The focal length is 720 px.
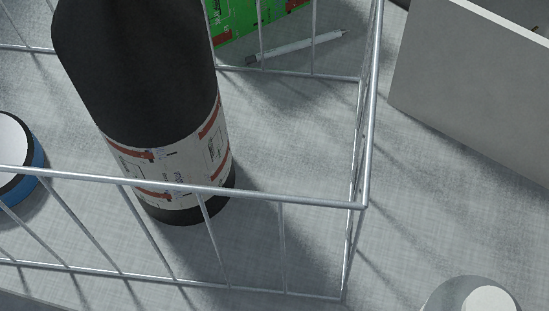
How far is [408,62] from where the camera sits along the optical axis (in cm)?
57.4

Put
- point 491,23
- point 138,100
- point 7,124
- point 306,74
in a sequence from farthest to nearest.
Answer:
point 306,74
point 7,124
point 491,23
point 138,100

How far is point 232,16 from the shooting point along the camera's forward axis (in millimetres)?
644

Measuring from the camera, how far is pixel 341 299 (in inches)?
22.20

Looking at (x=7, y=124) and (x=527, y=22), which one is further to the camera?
(x=527, y=22)

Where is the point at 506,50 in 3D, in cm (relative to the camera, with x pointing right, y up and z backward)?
(16.0, 7.2, -49.4)

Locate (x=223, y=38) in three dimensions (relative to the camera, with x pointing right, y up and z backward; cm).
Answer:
(-4.7, 10.9, -66.6)

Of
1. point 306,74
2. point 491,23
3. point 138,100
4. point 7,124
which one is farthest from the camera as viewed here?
point 306,74

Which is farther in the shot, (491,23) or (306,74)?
(306,74)

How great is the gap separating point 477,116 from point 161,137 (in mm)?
270

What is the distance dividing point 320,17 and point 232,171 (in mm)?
189

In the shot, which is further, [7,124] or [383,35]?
[383,35]

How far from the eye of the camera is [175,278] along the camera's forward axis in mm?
574

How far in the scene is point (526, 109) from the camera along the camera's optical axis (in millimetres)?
535

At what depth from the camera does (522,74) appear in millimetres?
505

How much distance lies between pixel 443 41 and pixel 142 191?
9.90 inches

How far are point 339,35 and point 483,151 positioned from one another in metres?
0.17

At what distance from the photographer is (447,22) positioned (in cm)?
50.6

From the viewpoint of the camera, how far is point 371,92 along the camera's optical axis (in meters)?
0.41

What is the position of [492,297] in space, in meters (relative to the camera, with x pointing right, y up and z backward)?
(0.131, -0.085, -0.430)

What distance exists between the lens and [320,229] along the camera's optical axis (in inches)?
23.57

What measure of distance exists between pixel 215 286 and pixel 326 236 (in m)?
0.10

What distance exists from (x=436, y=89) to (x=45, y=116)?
347 mm
